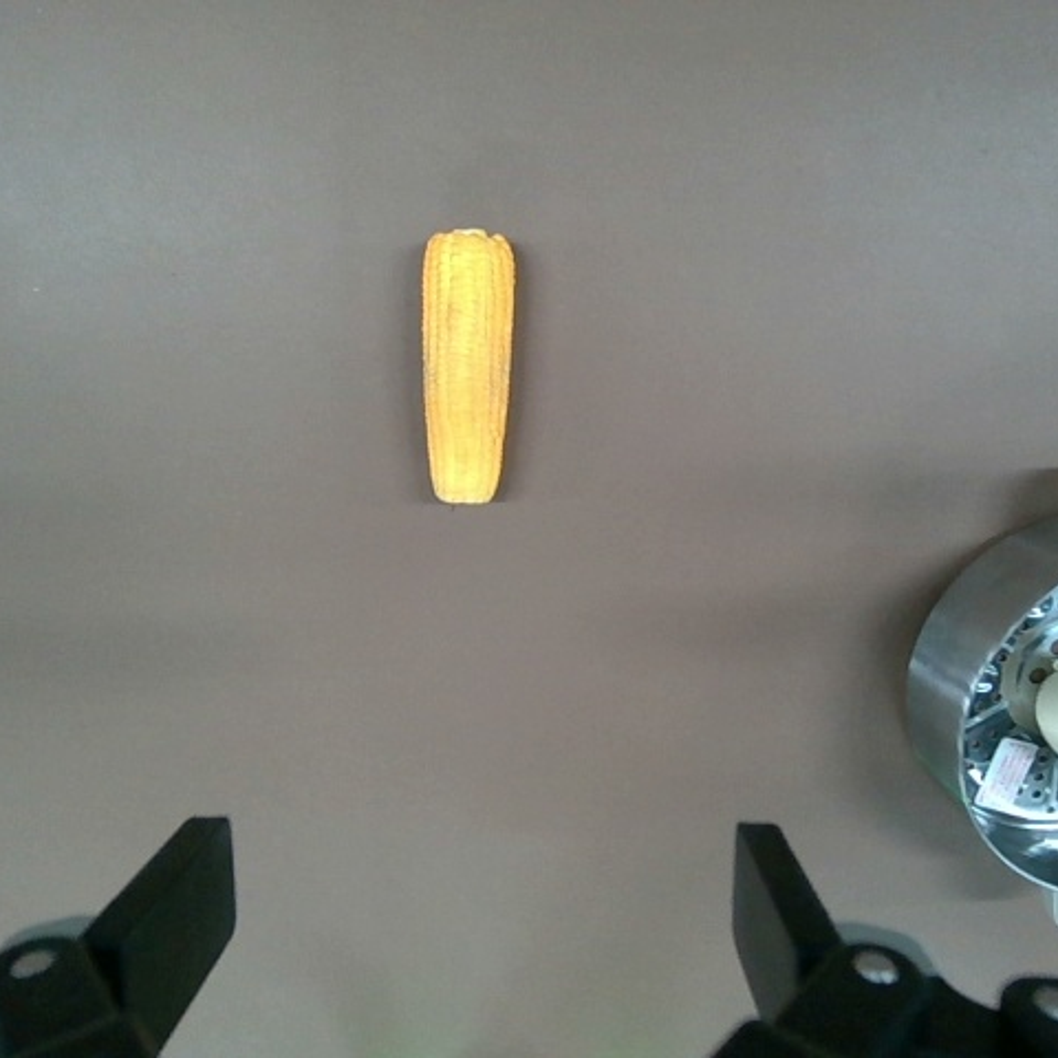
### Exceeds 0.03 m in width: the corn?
yes

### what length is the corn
0.151 m

